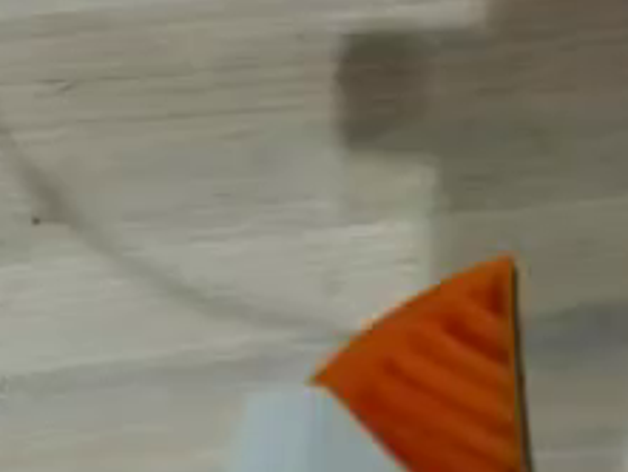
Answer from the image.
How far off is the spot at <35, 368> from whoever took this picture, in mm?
443 mm
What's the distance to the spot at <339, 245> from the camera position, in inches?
16.5 in
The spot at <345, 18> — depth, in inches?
15.6 in
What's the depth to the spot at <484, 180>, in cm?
40.6 cm
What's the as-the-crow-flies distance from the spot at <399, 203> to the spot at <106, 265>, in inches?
4.6 in
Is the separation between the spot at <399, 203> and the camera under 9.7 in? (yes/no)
no
